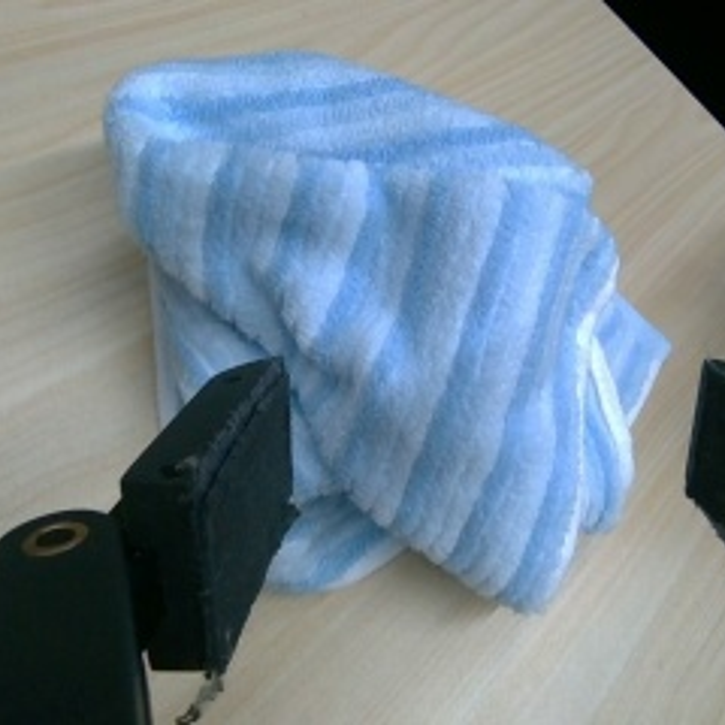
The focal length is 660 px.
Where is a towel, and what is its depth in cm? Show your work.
Pixel: (400, 318)
Edges: (355, 68), (450, 572)
Apparent size = √((450 − 355)² + (572 − 68)²) = 513 px
True size ≈ 14.2 cm
Depth = focal length × true size ÷ apparent size = 660 × 14.2 ÷ 513 = 18.3 cm
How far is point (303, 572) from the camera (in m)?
0.19
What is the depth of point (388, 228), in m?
0.17
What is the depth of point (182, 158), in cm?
15.6
